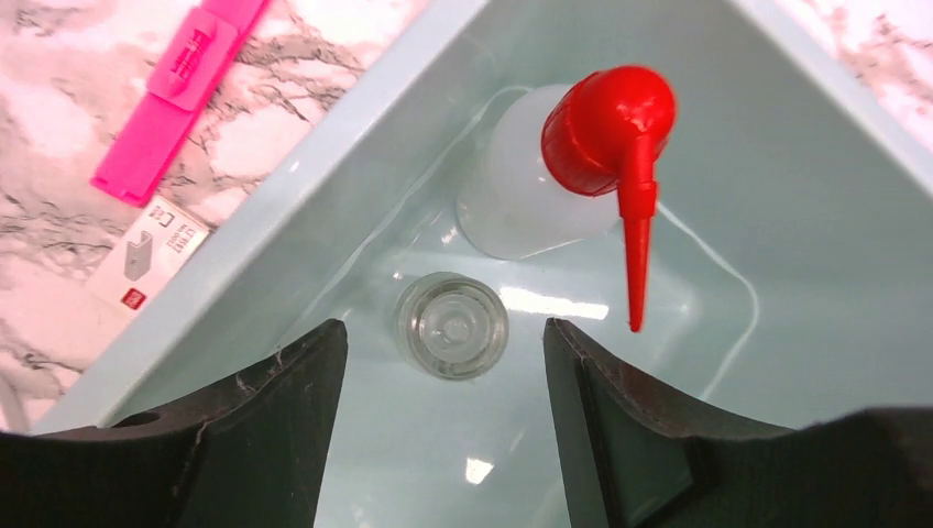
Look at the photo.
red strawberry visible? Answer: No
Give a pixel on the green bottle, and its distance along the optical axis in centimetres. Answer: No green bottle in view
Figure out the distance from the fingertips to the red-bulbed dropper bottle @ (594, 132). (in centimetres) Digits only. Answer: 7.2
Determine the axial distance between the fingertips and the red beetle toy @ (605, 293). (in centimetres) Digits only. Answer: No red beetle toy visible
